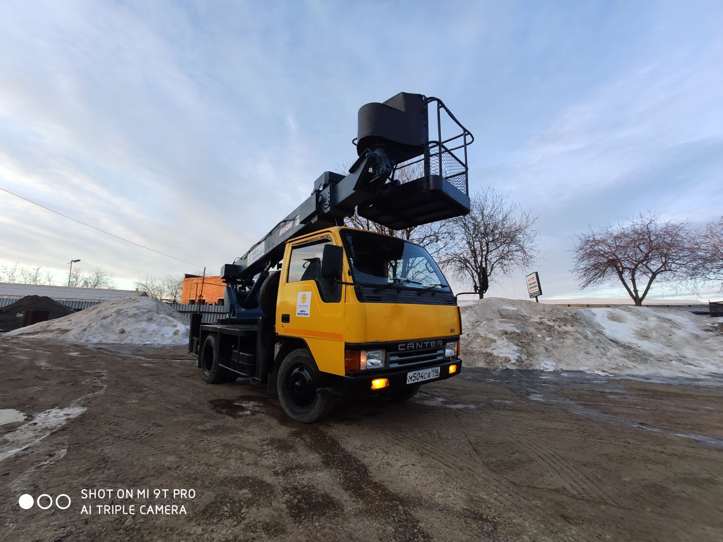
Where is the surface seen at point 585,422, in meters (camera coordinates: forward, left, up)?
(4.54, -3.18, -2.15)

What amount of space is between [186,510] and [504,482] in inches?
102

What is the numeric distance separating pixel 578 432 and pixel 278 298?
4.46 meters

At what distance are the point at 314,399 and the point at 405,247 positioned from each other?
248 cm

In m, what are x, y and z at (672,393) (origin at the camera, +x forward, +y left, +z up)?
(6.41, -6.26, -2.45)

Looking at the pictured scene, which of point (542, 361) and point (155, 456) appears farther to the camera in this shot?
point (542, 361)

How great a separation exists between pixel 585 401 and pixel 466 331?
5.47 meters

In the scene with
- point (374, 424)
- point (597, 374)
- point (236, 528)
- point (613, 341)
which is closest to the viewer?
point (236, 528)

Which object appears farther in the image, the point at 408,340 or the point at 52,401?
the point at 52,401

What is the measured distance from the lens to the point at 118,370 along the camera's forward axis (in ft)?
24.7

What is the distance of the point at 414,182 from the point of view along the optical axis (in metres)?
4.76

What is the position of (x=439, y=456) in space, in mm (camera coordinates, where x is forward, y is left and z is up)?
(3346, -815, -1945)

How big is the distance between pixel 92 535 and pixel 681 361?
1326cm

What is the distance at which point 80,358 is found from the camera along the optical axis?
9063mm

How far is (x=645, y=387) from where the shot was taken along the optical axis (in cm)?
688

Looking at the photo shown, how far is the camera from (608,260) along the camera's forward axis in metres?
19.9

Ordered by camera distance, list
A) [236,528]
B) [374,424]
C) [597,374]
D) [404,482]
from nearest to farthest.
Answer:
[236,528] < [404,482] < [374,424] < [597,374]

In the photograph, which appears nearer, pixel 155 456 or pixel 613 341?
pixel 155 456

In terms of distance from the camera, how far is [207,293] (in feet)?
151

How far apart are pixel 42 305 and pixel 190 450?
82.2 ft

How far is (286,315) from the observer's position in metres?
4.55

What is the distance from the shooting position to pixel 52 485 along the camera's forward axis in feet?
8.31

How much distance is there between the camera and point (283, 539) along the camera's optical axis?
203cm
